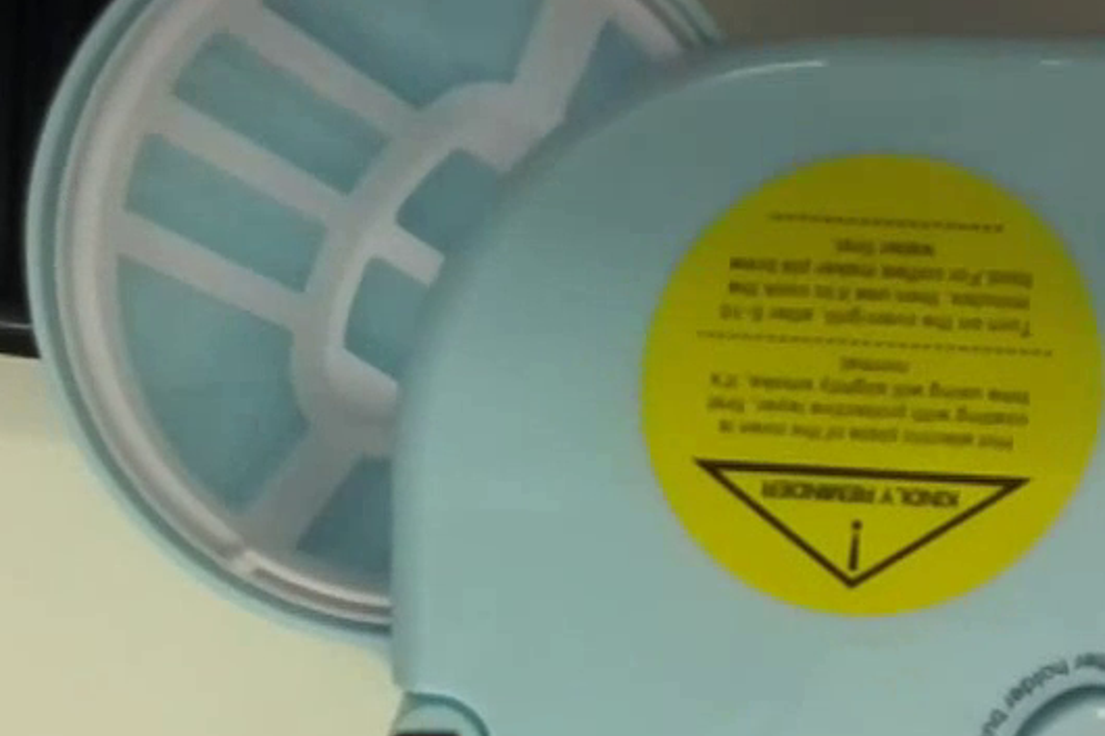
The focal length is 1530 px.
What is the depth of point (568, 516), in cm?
22.4
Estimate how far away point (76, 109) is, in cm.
23.0
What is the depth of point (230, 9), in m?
0.232
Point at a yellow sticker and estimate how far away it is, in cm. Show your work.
Pixel: (872, 340)
Edge pixels: (643, 385), (1101, 385)
Apparent size = 1101 − 643 = 458 px
Physical size ≈ 6.5 cm
Distance from the camera = focal length × physical size / apparent size = 1530 × 6.5 / 458 = 21.7 cm
